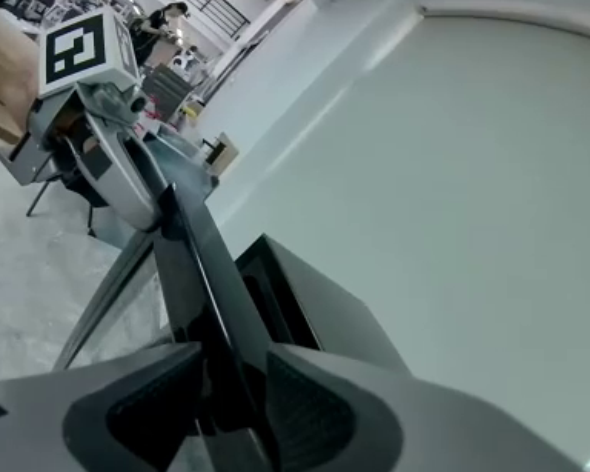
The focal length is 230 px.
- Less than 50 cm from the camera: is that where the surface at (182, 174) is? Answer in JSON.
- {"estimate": false}
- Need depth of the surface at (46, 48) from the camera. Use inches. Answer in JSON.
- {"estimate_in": 3.3}
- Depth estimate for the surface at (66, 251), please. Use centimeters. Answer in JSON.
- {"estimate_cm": 91.7}
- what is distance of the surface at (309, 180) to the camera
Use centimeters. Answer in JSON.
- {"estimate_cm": 121.5}
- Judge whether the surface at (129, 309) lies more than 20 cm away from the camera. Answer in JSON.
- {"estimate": false}
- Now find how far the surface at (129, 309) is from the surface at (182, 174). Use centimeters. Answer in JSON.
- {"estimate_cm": 125.7}
